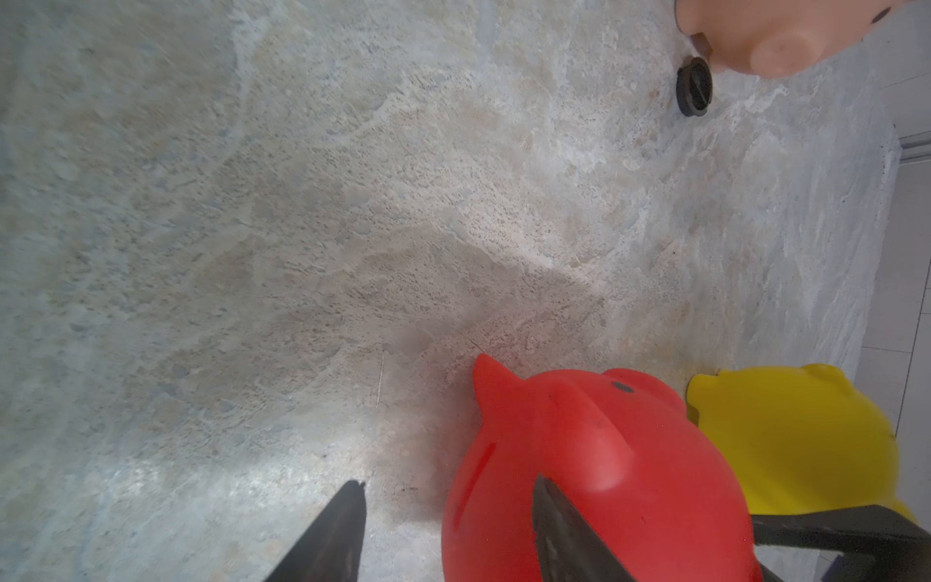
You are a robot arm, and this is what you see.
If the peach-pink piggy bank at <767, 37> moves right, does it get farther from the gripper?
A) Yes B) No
A) Yes
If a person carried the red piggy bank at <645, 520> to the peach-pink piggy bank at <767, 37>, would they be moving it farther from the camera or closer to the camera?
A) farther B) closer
A) farther
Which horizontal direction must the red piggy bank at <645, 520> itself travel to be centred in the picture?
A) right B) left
B) left
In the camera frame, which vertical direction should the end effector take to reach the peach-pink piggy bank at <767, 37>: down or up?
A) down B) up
B) up
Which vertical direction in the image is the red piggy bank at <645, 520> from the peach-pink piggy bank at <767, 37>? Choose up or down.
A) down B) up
A) down
